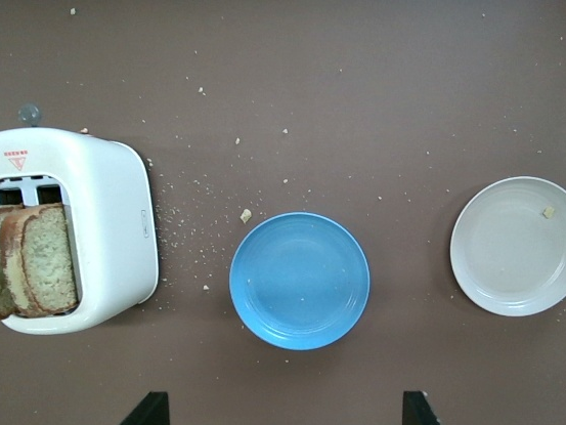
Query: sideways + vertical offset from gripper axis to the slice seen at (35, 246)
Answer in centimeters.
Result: The gripper should go 25.4 cm to the left and 4.7 cm up.
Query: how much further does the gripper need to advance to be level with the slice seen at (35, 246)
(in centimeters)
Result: That'd be 21.4 cm.
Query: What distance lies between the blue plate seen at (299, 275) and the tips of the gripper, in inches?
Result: It's 16.3 in.
